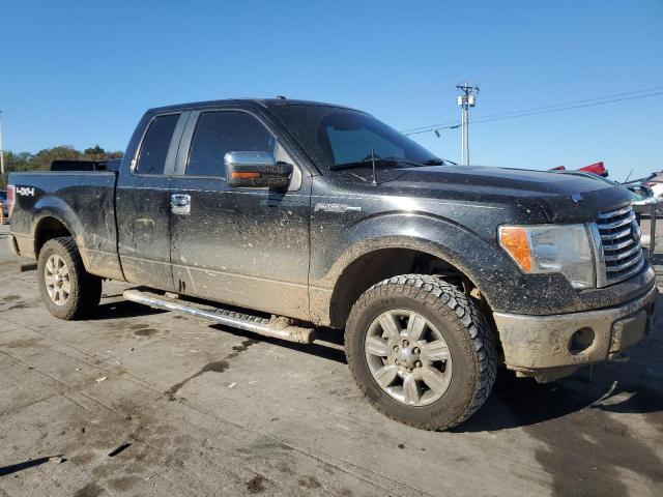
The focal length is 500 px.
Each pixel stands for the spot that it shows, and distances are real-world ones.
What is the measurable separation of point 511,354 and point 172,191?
2.77m

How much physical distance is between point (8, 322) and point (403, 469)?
451cm

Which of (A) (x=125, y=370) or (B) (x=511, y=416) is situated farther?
(A) (x=125, y=370)

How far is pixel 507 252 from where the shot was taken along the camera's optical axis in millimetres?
2514

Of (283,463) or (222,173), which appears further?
(222,173)

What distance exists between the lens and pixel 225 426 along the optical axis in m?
2.85

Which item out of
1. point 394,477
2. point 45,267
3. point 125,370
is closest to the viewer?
point 394,477

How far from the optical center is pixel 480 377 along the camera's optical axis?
256 centimetres

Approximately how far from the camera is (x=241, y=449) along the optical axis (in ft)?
8.54

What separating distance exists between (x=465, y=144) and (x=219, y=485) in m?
44.0

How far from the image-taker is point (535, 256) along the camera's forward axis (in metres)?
2.48

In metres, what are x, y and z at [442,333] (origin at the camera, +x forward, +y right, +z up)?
(2.66, 0.59, -0.46)

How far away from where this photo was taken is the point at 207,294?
12.6 ft

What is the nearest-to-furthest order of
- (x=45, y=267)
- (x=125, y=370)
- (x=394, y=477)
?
1. (x=394, y=477)
2. (x=125, y=370)
3. (x=45, y=267)

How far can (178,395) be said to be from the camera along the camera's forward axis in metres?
3.28

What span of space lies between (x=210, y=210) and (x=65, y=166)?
12.0ft

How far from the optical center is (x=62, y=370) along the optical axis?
373cm

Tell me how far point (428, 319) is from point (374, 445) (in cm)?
73

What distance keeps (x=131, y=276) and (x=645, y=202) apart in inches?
279

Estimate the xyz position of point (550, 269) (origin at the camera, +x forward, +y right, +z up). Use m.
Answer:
(2.49, 1.09, -0.11)

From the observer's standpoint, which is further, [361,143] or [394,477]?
[361,143]

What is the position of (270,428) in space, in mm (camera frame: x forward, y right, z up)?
(2828, -343, -1018)

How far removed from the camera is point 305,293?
3.28m
